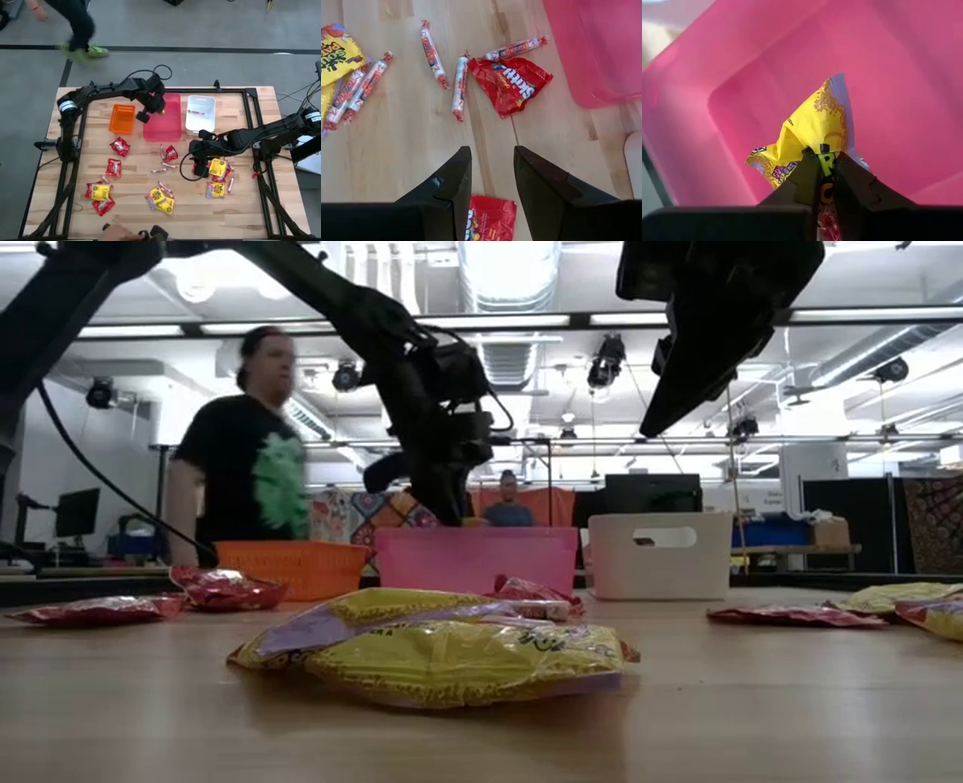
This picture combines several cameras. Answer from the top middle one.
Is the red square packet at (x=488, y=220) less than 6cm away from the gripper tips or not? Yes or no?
No.
